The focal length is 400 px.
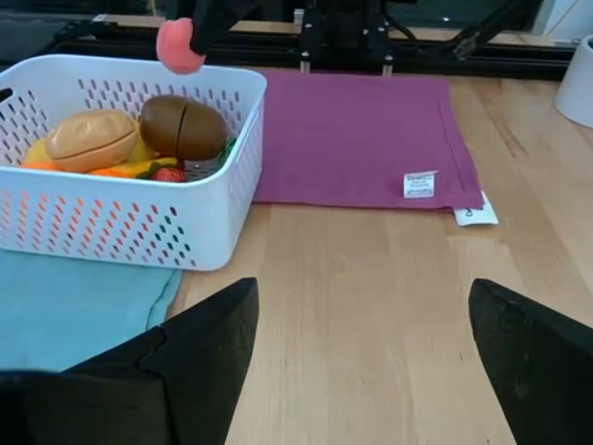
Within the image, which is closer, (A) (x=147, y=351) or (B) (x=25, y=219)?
(A) (x=147, y=351)

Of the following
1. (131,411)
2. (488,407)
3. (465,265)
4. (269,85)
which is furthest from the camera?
(269,85)

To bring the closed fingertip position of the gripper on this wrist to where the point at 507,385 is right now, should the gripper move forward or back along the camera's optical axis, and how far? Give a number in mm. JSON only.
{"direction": "back", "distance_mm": 25}

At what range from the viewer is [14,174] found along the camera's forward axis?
8.88 inches

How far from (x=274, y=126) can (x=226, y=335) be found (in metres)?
0.348

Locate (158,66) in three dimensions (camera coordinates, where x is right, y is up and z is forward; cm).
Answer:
(-10.8, 12.4, 32.7)

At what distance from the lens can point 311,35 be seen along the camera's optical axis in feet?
1.763

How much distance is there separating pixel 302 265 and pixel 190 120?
135 mm

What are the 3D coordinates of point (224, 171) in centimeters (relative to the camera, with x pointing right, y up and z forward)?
(-3.9, 2.8, 22.3)

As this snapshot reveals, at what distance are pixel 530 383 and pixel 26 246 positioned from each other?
0.310 meters

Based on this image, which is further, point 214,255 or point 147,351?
point 214,255

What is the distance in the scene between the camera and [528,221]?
317 millimetres

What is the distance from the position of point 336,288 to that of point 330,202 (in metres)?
0.086

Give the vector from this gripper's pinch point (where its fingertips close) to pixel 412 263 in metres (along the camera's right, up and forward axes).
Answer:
(0.065, -0.010, 0.178)

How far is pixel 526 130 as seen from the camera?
421mm

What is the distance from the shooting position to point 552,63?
1.663ft

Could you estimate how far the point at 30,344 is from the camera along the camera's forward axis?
0.796ft

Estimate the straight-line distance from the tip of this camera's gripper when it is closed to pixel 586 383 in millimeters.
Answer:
56

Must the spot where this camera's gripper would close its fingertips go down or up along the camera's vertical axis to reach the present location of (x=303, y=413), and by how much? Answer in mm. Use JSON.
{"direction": "down", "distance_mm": 82}

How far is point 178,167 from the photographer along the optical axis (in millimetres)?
314

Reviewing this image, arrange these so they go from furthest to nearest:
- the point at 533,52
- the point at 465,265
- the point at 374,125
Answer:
the point at 533,52, the point at 374,125, the point at 465,265

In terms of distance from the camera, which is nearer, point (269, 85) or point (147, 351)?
point (147, 351)

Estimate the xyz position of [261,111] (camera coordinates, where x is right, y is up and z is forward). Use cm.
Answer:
(-2.5, 8.2, 30.1)

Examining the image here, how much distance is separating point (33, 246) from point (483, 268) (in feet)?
1.029

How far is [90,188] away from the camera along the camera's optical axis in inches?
8.88

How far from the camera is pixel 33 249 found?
0.284 metres

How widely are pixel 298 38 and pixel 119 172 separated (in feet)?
1.209
